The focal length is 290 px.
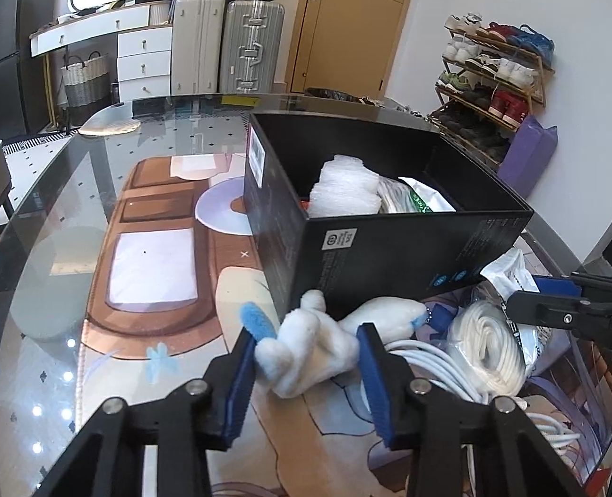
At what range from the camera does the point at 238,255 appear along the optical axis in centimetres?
18.3

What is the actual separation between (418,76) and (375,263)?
2447 millimetres

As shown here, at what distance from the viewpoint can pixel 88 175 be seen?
23.0 cm

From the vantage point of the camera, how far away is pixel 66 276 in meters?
0.144

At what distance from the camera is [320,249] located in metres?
0.110

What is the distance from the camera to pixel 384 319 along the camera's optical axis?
13.0cm

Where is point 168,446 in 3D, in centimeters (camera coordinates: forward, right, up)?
(5.1, -3.3, -4.6)

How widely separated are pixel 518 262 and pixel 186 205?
0.250m

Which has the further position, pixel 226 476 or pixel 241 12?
pixel 241 12

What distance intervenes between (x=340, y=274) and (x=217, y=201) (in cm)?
13.6

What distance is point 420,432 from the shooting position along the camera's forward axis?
0.195ft

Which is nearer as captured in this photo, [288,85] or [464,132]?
[464,132]

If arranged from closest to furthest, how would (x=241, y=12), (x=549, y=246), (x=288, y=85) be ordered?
1. (x=549, y=246)
2. (x=241, y=12)
3. (x=288, y=85)

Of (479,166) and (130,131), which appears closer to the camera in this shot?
(479,166)

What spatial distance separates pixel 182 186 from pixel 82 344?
0.154 metres

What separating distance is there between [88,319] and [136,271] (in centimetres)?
4.4

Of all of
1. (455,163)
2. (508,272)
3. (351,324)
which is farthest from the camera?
(455,163)

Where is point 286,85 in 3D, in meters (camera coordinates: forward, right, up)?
(2.098, -0.164, 1.331)

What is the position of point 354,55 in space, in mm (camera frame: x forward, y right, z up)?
(2025, 402, 1630)

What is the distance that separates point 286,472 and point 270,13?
73.87 inches

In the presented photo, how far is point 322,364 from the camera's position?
4.22 inches

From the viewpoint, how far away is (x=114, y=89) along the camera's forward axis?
4.523 ft

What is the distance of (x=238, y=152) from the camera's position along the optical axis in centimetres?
29.6
